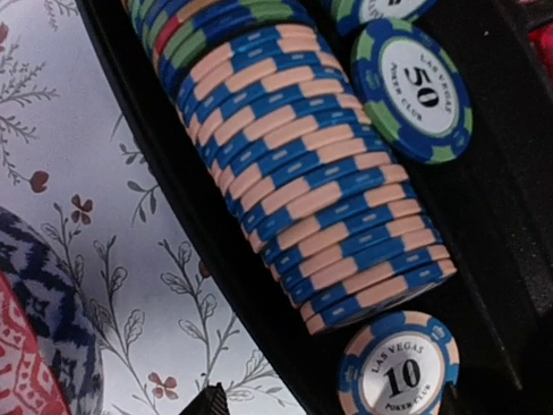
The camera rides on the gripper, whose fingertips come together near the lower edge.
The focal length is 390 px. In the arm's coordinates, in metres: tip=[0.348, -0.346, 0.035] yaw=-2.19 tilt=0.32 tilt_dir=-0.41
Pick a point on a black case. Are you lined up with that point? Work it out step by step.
Black case: at (543, 306)
Where the gripper would land: (333, 402)
Error right in the image ≈ 0.067 m
Error up in the image ≈ 0.017 m
Image right, in the arm's axes = (cos(yaw), sin(yaw)) = (cos(-2.19), sin(-2.19)) = (-0.580, -0.814)
Image up, in the arm's axes = (-sin(yaw), cos(yaw)) = (0.814, -0.580)
Move = error right × image right + error up × image up = 0.067 × (-0.580, -0.814) + 0.017 × (0.814, -0.580) = (-0.025, -0.064) m
Target = tip + move = (0.348, -0.346) + (-0.025, -0.064) = (0.323, -0.410) m
Distance to move = √((-0.025)² + (-0.064)²) = 0.069 m
Lined up (within 0.02 m)? 0.069 ≥ 0.02, so no
